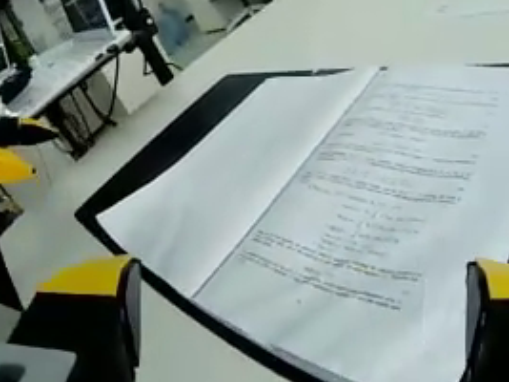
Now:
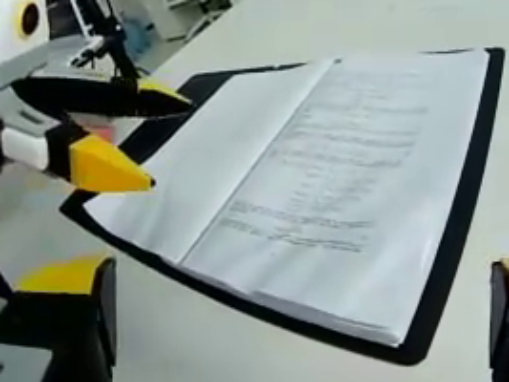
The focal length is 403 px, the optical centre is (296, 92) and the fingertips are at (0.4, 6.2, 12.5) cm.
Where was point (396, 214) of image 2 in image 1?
[445, 264]
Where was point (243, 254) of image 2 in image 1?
[264, 298]
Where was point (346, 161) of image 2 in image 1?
[389, 192]
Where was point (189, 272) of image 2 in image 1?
[203, 309]
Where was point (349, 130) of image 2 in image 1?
[395, 154]
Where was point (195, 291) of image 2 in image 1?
[210, 331]
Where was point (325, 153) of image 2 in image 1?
[365, 181]
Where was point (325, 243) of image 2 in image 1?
[359, 294]
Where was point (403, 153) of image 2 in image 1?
[456, 187]
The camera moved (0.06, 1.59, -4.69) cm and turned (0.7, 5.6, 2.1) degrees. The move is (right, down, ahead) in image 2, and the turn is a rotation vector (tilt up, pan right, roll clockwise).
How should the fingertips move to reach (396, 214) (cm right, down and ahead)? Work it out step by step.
In image 1: (445, 264)
Lens distortion: too large to triangulate
Estimated depth ~ 25.4 cm
Right of the camera ~ 6.7 cm
Down from the camera ~ 8.1 cm
From the fingertips = (right, down, depth) - fingertips = (6.7, 8.1, 25.4) - (0.4, 6.2, 12.5) = (6.3, 1.9, 12.9) cm
Would closing now pinch that exact spot? no
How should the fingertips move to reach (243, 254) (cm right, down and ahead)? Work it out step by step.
In image 1: (264, 298)
Lens distortion: too large to triangulate
Estimated depth ~ 27.6 cm
Right of the camera ~ -3.9 cm
Down from the camera ~ 11.8 cm
From the fingertips = (right, down, depth) - fingertips = (-3.9, 11.8, 27.6) - (0.4, 6.2, 12.5) = (-4.3, 5.6, 15.1) cm
Would closing now pinch that exact spot? no
